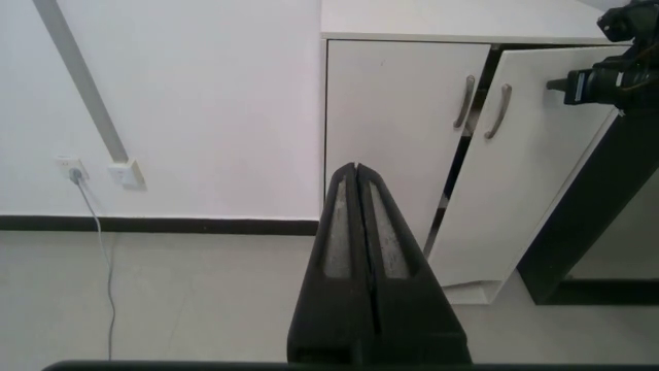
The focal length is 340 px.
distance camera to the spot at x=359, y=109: 0.529 metres
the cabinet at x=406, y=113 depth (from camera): 0.539 metres
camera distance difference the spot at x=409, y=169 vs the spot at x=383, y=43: 0.158 metres
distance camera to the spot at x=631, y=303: 1.010 metres
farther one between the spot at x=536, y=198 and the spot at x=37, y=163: the spot at x=37, y=163
